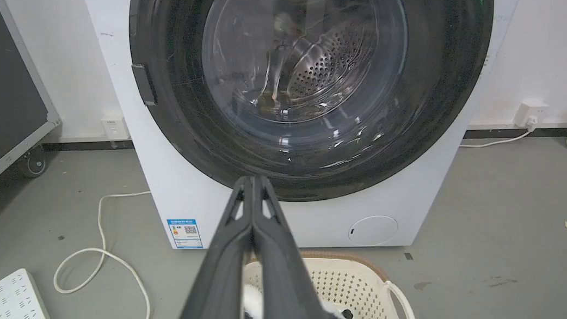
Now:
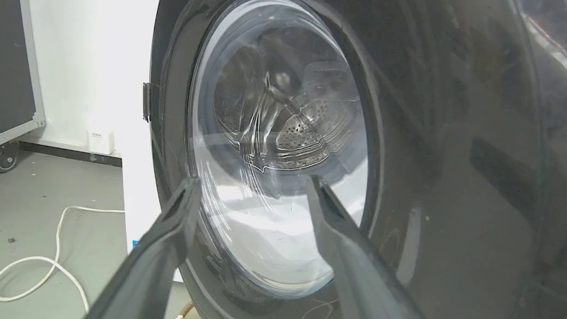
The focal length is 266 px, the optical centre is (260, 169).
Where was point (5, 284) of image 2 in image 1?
[65, 278]
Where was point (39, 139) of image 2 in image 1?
[60, 138]
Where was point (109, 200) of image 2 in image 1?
[139, 183]
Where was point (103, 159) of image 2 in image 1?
[124, 145]
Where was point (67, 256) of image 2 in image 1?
[113, 243]
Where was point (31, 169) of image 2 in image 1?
[61, 168]
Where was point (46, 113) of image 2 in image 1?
[58, 111]
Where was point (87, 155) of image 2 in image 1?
[109, 144]
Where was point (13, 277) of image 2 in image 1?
[70, 271]
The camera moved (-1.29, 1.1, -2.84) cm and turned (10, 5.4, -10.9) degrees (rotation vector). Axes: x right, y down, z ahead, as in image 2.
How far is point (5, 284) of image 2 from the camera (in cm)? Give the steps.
Same point in image 1: (65, 278)
Lens distortion: too large to triangulate
Depth by eye ≈ 58.9 cm
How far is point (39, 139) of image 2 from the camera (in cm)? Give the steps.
Same point in image 1: (60, 138)
Lens distortion: too large to triangulate
Depth by eye ≈ 110.4 cm
